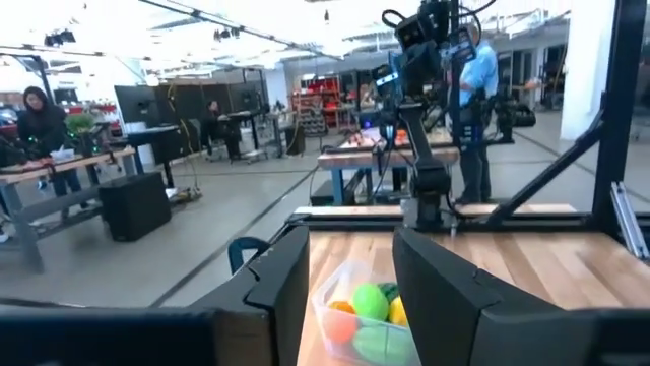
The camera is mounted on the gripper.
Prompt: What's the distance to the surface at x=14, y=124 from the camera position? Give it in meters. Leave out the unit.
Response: 2.90

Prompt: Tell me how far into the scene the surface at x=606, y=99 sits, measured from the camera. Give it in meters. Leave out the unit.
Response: 0.62

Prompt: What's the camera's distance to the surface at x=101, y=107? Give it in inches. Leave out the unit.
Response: 166

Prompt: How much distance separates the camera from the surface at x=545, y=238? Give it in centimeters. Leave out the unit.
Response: 71

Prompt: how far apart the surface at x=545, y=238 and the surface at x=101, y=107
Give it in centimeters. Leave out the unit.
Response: 503

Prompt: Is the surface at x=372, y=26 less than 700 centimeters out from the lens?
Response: yes

